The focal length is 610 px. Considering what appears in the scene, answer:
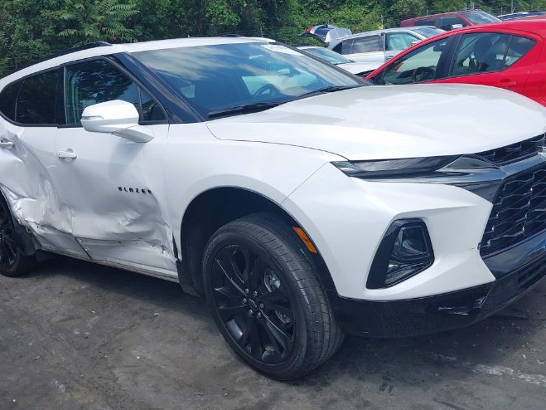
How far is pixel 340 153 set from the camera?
2.67 metres

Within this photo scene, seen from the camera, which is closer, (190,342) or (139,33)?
(190,342)

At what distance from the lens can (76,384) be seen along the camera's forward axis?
10.8 ft

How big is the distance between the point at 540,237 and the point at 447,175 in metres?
0.70

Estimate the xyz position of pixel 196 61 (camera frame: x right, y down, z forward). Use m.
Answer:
(-0.48, -0.90, 3.82)

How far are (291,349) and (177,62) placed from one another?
191cm

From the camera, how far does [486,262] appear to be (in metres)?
2.66

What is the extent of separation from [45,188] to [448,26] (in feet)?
54.8

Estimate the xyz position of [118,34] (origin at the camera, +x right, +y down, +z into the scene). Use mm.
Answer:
(-5080, -5612, 20029)

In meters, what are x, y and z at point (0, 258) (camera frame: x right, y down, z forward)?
(-2.32, 0.46, 5.17)

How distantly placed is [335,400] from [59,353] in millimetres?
1769

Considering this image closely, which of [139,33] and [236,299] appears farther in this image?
[139,33]

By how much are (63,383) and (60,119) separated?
72.0 inches

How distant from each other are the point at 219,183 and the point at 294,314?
74 cm

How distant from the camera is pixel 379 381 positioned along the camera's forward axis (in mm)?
3002

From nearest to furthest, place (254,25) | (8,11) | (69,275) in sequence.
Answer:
(69,275)
(8,11)
(254,25)

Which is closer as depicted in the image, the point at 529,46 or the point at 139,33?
the point at 529,46

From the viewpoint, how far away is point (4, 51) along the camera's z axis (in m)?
19.5

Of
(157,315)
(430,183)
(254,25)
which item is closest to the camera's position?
(430,183)

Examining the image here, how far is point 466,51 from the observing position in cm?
608

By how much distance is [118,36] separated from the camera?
2015cm

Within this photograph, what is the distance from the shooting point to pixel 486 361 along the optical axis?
3.06 meters

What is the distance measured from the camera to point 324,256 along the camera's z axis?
2674 mm
